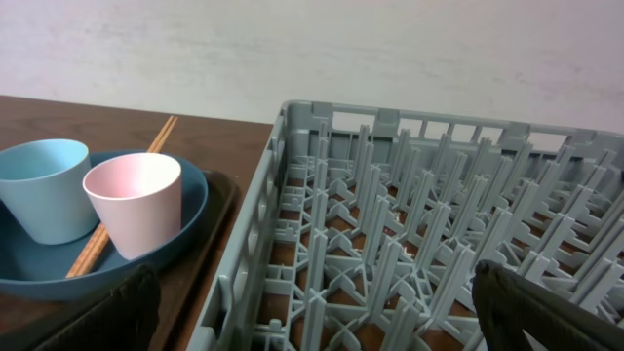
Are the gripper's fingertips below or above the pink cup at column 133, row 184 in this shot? below
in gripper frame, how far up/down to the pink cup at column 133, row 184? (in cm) 6.4 centimeters down
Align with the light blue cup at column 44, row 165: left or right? left
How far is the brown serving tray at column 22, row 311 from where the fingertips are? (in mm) ~286 millimeters
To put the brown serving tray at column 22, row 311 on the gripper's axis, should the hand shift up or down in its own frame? down
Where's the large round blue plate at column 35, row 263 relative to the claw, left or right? left
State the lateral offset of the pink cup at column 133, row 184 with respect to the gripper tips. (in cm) 17.1 centimeters left
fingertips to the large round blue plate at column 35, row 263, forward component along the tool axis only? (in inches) ~6.0 inches
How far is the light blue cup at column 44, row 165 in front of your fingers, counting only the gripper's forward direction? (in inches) ~8.1 inches
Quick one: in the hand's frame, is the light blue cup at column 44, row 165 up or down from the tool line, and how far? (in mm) 47 millimeters down
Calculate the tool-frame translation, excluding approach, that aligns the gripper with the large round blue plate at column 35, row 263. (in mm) 251 millimeters left; 122 millimeters down
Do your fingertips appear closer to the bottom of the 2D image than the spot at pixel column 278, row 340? no
